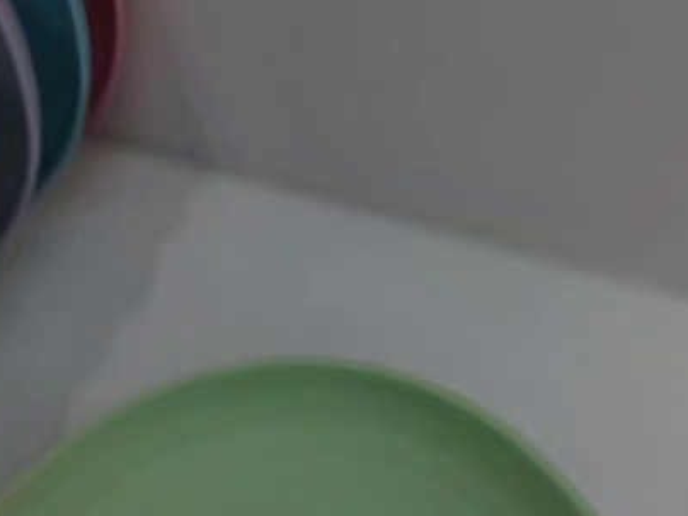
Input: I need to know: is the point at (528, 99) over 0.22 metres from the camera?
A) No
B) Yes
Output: B)
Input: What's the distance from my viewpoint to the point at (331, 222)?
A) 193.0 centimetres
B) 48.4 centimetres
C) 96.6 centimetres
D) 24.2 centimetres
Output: B)
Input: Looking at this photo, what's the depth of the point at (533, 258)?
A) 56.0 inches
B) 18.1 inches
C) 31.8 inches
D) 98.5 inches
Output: B)
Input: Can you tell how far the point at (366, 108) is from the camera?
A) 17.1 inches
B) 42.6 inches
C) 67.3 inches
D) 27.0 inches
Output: A)
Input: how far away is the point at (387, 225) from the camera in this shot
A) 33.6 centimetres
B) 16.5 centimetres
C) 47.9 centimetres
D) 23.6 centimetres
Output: C)
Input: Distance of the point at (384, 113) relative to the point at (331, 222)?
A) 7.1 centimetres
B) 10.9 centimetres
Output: A)
